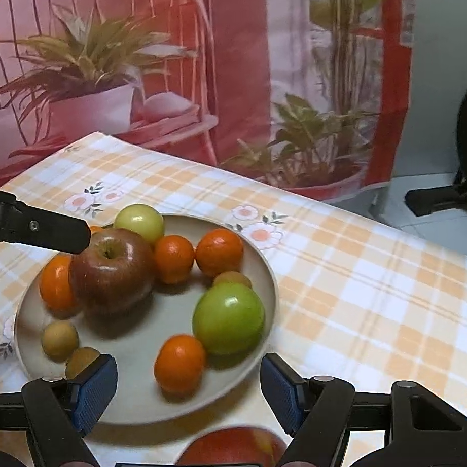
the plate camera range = 27.5 cm.
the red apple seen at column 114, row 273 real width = 5.9 cm.
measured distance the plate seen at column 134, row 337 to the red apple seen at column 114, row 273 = 5.4 cm.
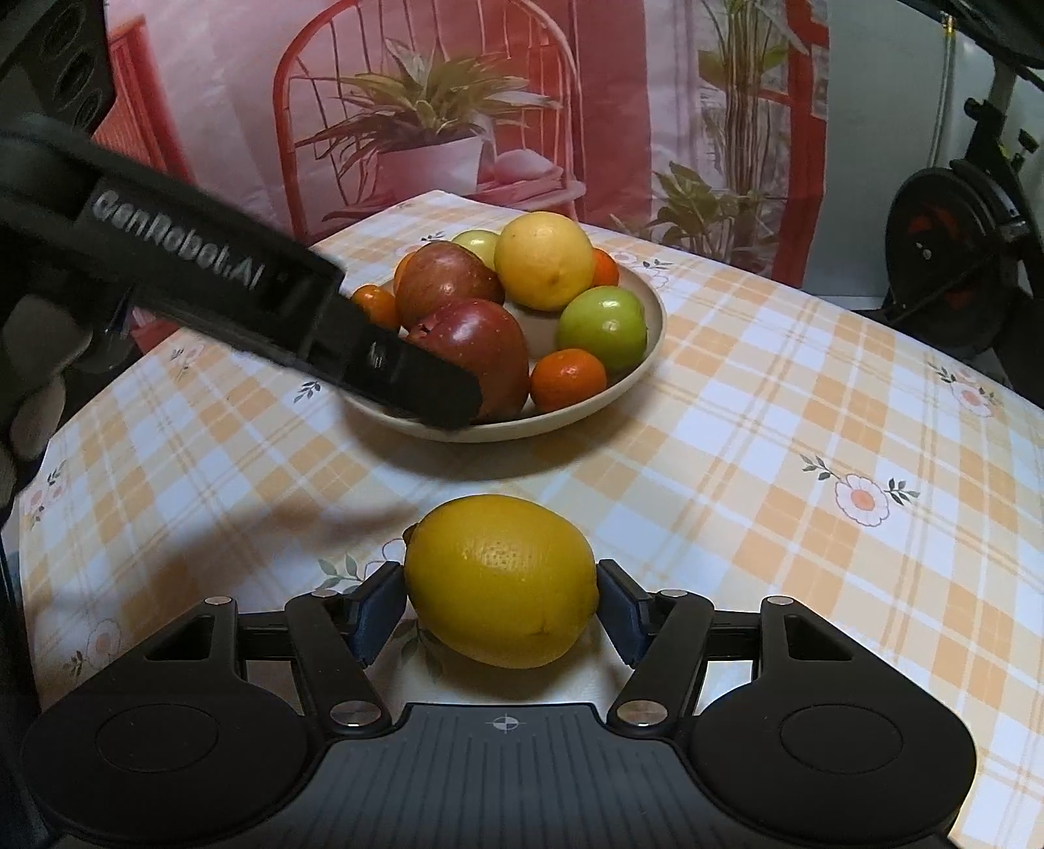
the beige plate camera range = 29.2 cm.
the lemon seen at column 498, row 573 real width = 5.3 cm.
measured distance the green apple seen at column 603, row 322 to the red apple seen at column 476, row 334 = 6.9 cm.
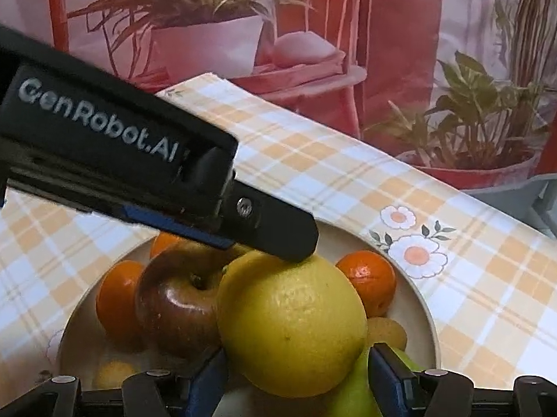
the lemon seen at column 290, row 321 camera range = 12.7 cm.
